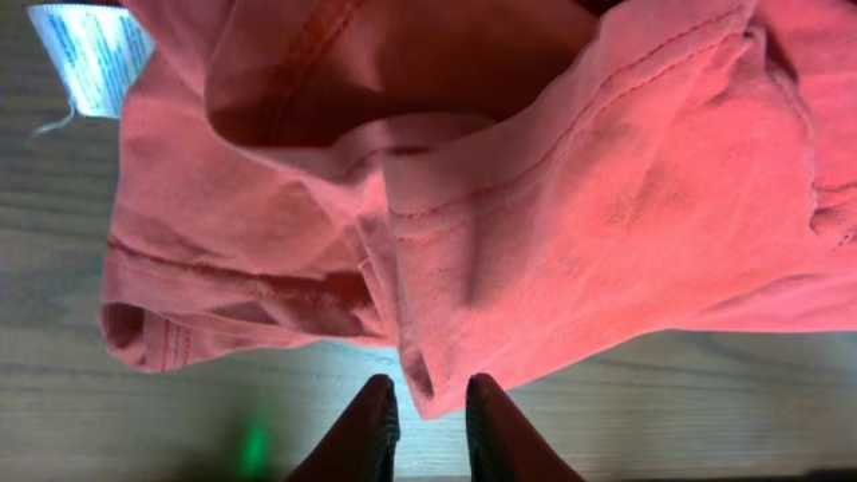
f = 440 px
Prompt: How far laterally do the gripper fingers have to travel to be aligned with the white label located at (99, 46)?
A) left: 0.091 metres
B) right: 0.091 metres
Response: A

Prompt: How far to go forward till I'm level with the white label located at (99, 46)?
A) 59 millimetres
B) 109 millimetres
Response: A

